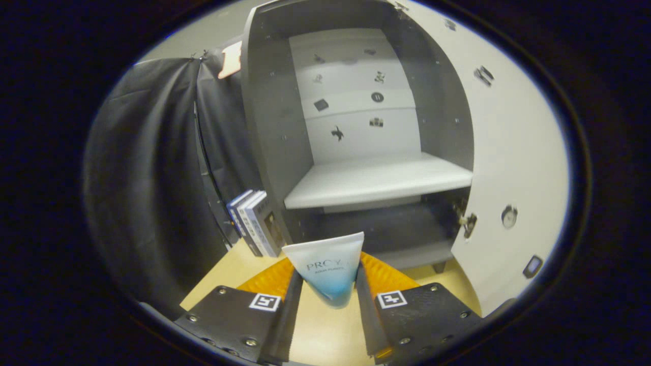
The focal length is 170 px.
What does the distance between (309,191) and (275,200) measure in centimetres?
6.3

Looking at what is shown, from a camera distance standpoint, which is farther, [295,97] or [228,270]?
[228,270]

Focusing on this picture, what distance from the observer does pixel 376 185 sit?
249 mm

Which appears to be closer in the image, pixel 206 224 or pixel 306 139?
pixel 306 139

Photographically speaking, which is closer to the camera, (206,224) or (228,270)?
(228,270)

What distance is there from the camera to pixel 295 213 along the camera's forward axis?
0.977 ft

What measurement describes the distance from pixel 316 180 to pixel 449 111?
33.7 centimetres

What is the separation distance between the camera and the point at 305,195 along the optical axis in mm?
257

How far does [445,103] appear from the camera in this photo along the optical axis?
246mm

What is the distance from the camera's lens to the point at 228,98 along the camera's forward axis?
54.0cm

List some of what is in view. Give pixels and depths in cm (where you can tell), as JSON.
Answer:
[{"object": "white-and-blue plastic squeeze tube", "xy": [326, 270]}, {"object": "grey wooden cabinet", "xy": [269, 127], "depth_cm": 23.5}]

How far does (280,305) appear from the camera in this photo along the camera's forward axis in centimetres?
6.3

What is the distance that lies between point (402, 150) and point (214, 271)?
2.669 ft

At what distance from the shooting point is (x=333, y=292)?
0.355 feet

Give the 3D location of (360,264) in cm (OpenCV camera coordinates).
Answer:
(2.4, 6.7, 11.6)

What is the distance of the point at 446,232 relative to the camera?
0.32m

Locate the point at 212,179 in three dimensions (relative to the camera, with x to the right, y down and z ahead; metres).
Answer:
(-0.598, -0.058, 0.695)

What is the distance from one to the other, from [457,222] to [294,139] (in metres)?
0.41
